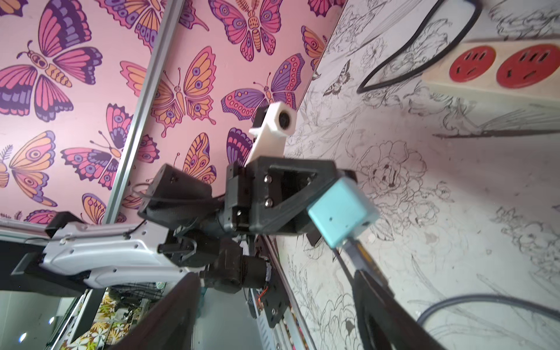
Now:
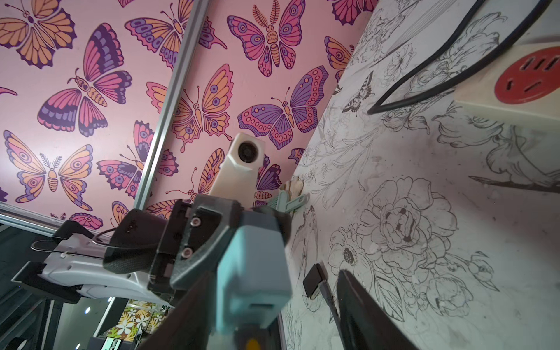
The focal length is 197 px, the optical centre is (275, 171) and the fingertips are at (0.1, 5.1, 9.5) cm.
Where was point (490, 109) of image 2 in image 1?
[446, 86]
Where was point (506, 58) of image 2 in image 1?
[455, 52]
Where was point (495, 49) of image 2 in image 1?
[448, 46]
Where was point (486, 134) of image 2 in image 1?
[442, 105]
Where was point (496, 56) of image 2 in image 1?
[449, 50]
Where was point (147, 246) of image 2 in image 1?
[194, 201]
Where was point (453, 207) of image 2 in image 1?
[422, 157]
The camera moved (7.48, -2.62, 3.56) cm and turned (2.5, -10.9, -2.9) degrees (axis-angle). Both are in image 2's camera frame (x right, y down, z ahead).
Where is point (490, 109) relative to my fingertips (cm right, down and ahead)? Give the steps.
Same point in image 1: (446, 86)
Lens distortion: small
Without the rotation = (446, 86) rotated by (-2.5, 10.9, 2.9) degrees = (526, 90)
Shift in x = 526 − 490 = 36 px
Pixels from centre = 526 − 275 = 251 px
Depth = (focal length × move right − pixels from centre × move ahead) / shift = (197 × 7.48 − 251 × 3.56) / 36 = (1473.56 − 893.56) / 36 = 580 / 36 = 16.1 cm
Right of the camera ≈ 17.7 cm
Down from the camera ≈ -4.7 cm
Offset = (right, down, depth) − fingertips = (17.7, -4.7, 16.1) − (0.1, 5.1, 9.5) = (17.6, -9.8, 6.6) cm
Between the fingers? no
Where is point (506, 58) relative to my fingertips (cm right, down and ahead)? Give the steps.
Same point in image 1: (455, 52)
Lens distortion: small
Without the rotation = (455, 52) rotated by (-2.5, 10.9, 2.9) degrees = (540, 49)
Shift in x = 540 − 506 = 34 px
Pixels from centre = 540 − 275 = 265 px
Depth = (focal length × move right − pixels from centre × move ahead) / shift = (197 × 7.48 − 265 × 3.56) / 34 = (1473.56 − 943.4) / 34 = 530.16 / 34 = 15.6 cm
Right of the camera ≈ 18.4 cm
Down from the camera ≈ -8.4 cm
Offset = (right, down, depth) − fingertips = (18.4, -8.4, 15.6) − (0.1, 5.1, 9.5) = (18.3, -13.5, 6.1) cm
Between the fingers? no
